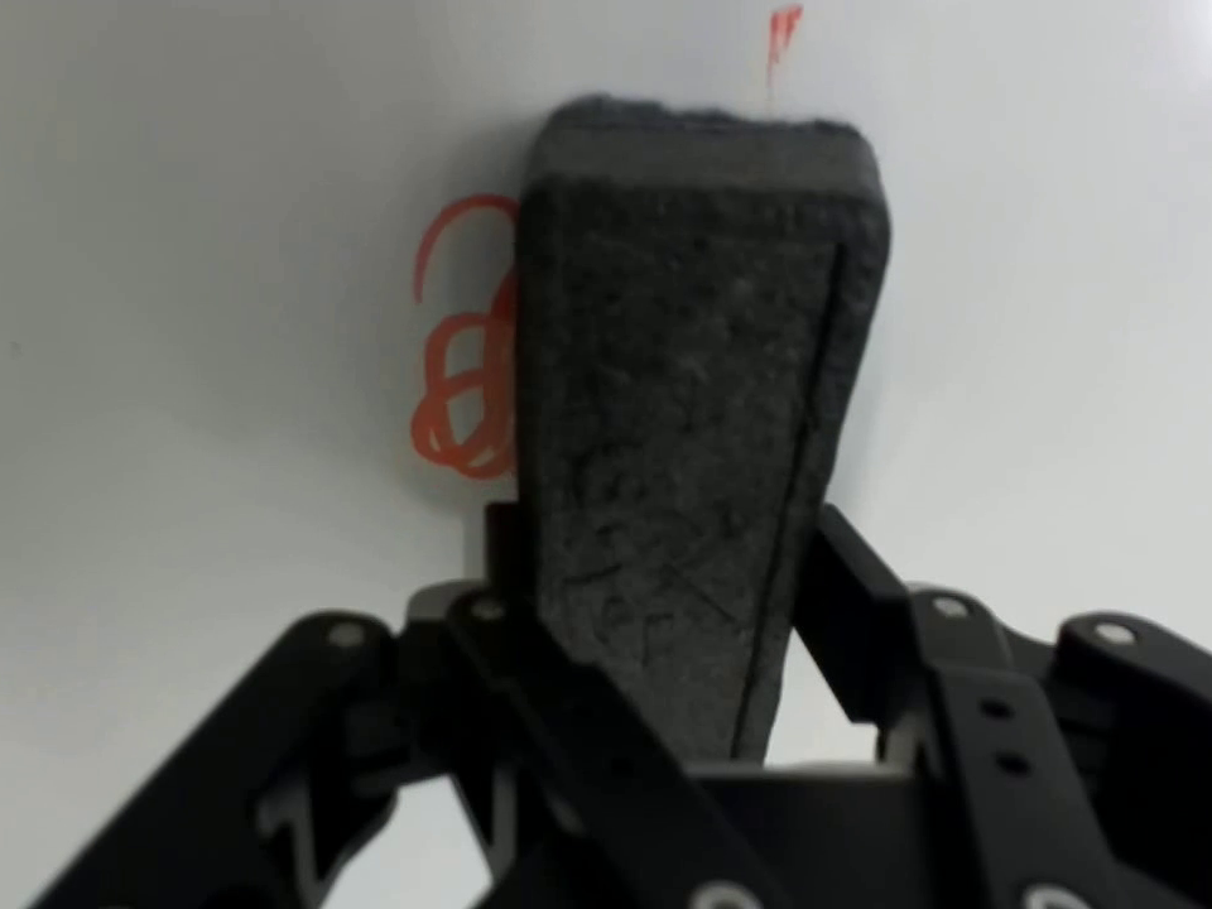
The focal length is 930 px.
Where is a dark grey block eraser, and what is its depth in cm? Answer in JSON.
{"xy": [683, 378], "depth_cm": 13.4}
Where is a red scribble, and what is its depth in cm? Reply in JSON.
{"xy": [466, 404], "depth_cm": 16.6}
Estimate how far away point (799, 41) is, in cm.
13.4
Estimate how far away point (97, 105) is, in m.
0.14
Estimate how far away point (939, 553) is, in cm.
17.6
